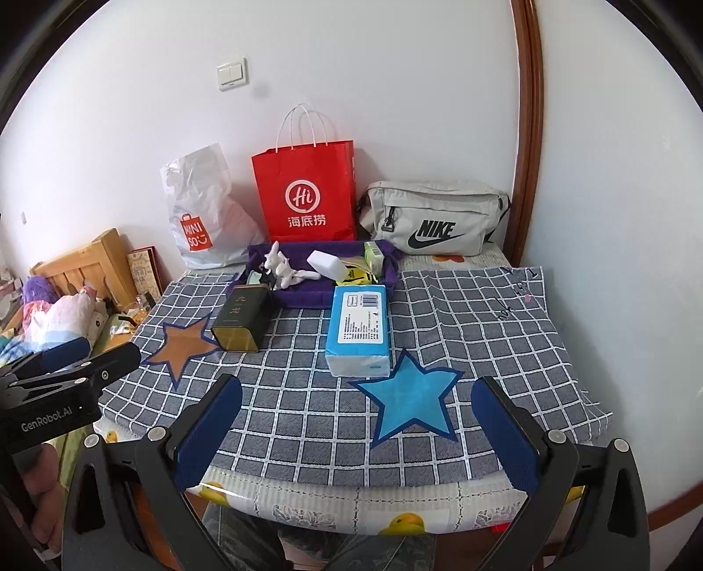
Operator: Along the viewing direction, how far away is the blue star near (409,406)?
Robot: approx. 34.6 cm
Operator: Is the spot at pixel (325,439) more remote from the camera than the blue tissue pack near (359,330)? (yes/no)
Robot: no
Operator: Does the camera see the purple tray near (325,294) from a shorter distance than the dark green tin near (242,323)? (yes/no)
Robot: no
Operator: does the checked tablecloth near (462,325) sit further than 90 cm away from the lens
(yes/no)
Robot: no
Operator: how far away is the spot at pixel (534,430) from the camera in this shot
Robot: approx. 6.6 cm
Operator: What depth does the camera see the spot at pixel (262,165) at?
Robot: approx. 55.8 cm
